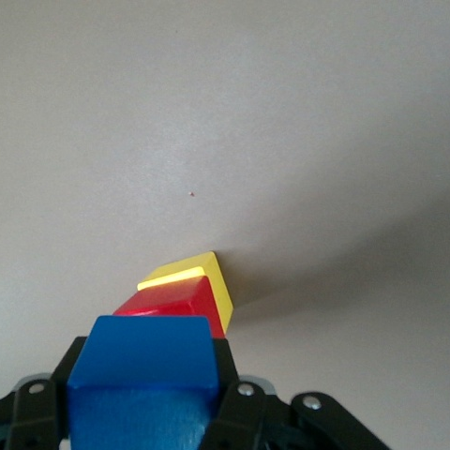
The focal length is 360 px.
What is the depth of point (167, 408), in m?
0.115
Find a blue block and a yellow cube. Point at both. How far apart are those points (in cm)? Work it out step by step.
Blue block: pixel (142, 386), depth ~ 11.5 cm
Yellow cube: pixel (203, 264), depth ~ 25.0 cm
Offset in the image plane ~ 3.8 cm
Depth offset = 25.0 - 11.5 = 13.5 cm
Distance = sqrt(offset in the image plane**2 + depth offset**2) = sqrt(3.8**2 + 13.5**2) = 14.0 cm
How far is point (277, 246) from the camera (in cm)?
27.3
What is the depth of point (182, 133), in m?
0.278
